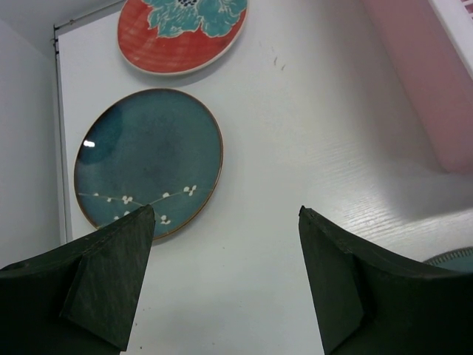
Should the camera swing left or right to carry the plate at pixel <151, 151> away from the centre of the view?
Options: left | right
right
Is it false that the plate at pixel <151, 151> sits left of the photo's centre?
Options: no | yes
no
